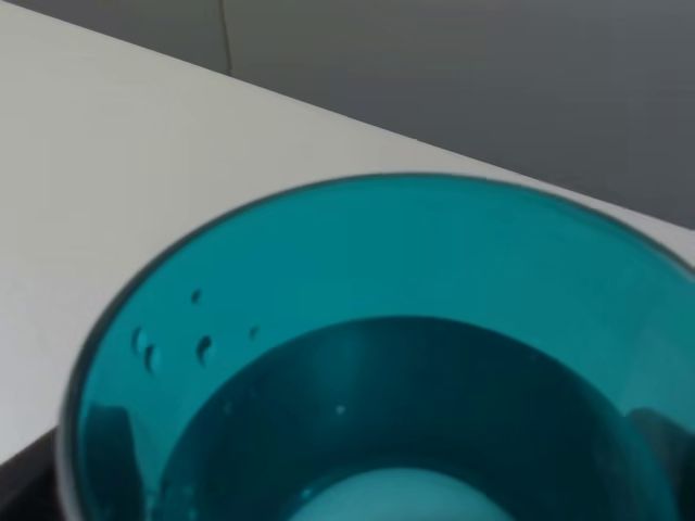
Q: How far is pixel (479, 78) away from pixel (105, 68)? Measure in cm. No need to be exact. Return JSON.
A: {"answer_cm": 22}
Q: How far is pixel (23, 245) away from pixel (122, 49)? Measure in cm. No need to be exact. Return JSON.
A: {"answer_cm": 17}
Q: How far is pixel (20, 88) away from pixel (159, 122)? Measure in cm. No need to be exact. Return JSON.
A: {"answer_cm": 8}
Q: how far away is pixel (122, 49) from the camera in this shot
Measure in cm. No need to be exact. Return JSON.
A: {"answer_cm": 36}
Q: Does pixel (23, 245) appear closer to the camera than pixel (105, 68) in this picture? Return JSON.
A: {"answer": true}
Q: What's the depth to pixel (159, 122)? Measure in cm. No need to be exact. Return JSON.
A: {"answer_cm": 30}
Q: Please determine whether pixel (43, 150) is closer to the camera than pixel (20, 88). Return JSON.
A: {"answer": true}
